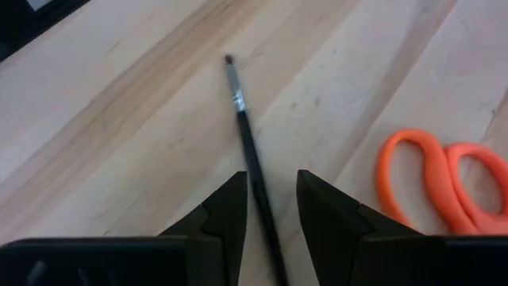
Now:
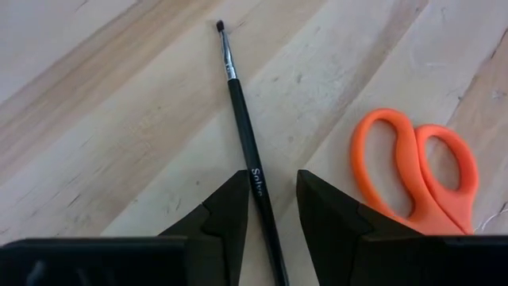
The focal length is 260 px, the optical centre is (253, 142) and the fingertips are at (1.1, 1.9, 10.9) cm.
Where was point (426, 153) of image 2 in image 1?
[459, 173]
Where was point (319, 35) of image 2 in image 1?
[335, 57]
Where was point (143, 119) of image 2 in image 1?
[168, 154]
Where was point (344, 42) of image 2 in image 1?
[361, 63]
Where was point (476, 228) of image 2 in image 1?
out of view
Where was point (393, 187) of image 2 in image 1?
[424, 210]
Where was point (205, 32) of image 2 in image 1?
[221, 65]
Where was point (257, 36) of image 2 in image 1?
[272, 65]
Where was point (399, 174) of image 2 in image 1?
[430, 195]
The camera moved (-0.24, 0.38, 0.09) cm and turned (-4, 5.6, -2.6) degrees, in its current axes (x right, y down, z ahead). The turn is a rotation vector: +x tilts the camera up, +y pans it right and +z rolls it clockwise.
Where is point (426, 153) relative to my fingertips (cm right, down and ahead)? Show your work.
Match in image 1: (459, 173)
Lens distortion: small
Without the rotation = (459, 173) rotated by (4, -5.6, 2.6) degrees = (418, 161)
Parallax in x = 418 − 426 = -8 px, too small to triangulate
Depth ≈ 11.4 cm
Right of the camera = (x − centre x) × depth ÷ focal length = (426 − 253) × 11.4 ÷ 260 = 7.6 cm
Down from the camera = (y − centre y) × depth ÷ focal length = (153 − 142) × 11.4 ÷ 260 = 0.5 cm
From the fingertips = (right, down, depth) − fingertips = (7.6, 0.5, 11.4) − (1.1, 1.9, 10.9) = (6.5, -1.4, 0.5) cm
If I closed now, would that point be between the fingertips? no
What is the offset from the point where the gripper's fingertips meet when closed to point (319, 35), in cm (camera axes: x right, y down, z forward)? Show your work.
Match in image 1: (335, 57)
Lens distortion: small
Without the rotation = (335, 57) rotated by (4, -5.6, 2.6) degrees = (314, 42)
Parallax in y = 42 − 35 = 7 px, too small to triangulate
Depth ≈ 12.9 cm
Right of the camera = (x − centre x) × depth ÷ focal length = (319 − 253) × 12.9 ÷ 260 = 3.3 cm
Down from the camera = (y − centre y) × depth ÷ focal length = (35 − 142) × 12.9 ÷ 260 = -5.3 cm
From the fingertips = (right, down, depth) − fingertips = (3.3, -5.3, 12.9) − (1.1, 1.9, 10.9) = (2.2, -7.2, 2.0) cm
If I closed now, would that point be between the fingertips? no
